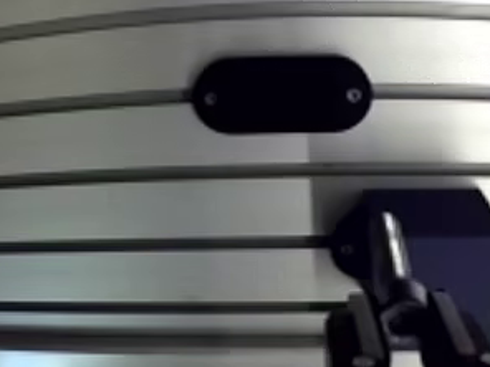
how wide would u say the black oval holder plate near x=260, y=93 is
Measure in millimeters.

44 millimeters

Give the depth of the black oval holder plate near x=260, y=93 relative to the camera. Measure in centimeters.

35.8 centimeters

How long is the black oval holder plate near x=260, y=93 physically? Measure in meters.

0.104 meters

